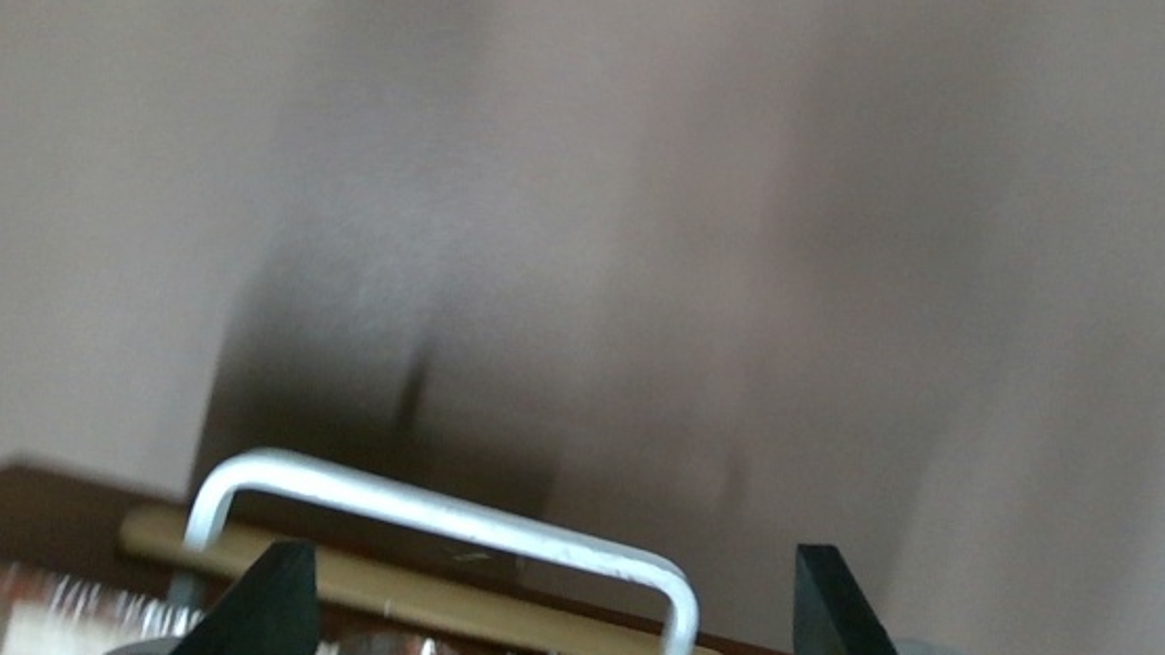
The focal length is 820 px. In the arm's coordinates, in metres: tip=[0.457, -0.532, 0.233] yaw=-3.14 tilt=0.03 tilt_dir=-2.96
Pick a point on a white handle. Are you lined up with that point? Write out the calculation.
White handle: at (282, 473)
Where the gripper would land: (573, 341)
Gap right in the picture ≈ -0.091 m
Gap up in the picture ≈ -0.013 m
Picture right, in the arm's axes = (cos(yaw), sin(yaw)) = (cos(-3.14), sin(-3.14)) = (-1.000, -0.002)
Picture up, in the arm's axes = (-sin(yaw), cos(yaw)) = (0.002, -1.000)
Move = gap right × picture right + gap up × picture up = -0.091 × (-1.000, -0.002) + (-0.013) × (0.002, -1.000) = (0.091, 0.013) m
Goal = tip + move = (0.457, -0.532) + (0.091, 0.013) = (0.548, -0.519) m
Length of the move = √(0.091² + 0.013²) = 0.092 m
Lined up (within 0.02 m)? 0.092 ≥ 0.02, so no
